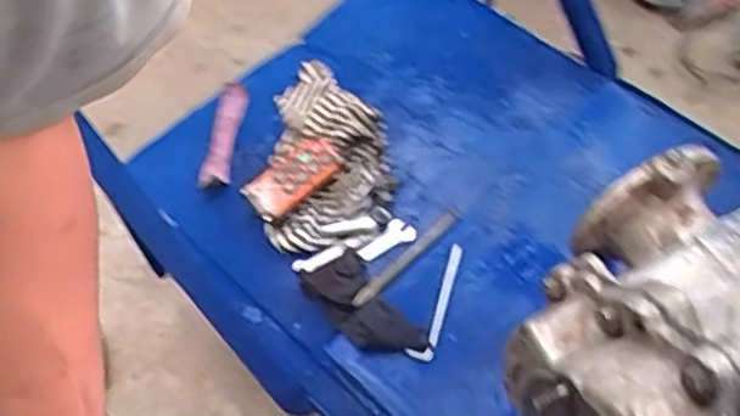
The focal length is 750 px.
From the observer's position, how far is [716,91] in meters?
1.577

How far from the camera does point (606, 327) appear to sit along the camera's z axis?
0.730 metres

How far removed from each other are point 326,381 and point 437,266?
0.237 m

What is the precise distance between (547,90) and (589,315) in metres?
0.610

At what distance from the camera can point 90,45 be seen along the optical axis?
14.40 inches

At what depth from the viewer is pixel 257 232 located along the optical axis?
46.77 inches

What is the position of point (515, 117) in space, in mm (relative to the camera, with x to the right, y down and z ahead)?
(247, -154, 1274)

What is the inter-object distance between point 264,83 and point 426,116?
0.287 m

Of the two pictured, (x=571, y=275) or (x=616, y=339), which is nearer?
(x=616, y=339)

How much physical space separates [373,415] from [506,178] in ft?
1.402

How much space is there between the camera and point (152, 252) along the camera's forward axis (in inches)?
46.09

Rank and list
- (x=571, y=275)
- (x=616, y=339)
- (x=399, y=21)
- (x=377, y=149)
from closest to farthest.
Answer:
(x=616, y=339) → (x=571, y=275) → (x=377, y=149) → (x=399, y=21)

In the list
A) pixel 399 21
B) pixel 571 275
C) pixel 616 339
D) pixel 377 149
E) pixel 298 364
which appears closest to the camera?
pixel 616 339

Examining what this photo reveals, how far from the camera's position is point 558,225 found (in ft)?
3.792

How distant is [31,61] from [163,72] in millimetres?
1274

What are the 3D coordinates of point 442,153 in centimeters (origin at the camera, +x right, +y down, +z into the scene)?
(12.1, -9.1, 125.9)

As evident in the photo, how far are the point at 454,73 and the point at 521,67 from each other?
0.387 feet

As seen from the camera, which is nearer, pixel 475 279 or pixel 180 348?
pixel 475 279

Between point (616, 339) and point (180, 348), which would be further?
point (180, 348)

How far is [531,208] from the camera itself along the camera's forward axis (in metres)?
1.185

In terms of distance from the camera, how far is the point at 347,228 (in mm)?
1183

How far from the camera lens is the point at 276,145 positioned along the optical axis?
4.018 ft

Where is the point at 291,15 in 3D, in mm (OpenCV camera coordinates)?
(-185, -453, 1765)
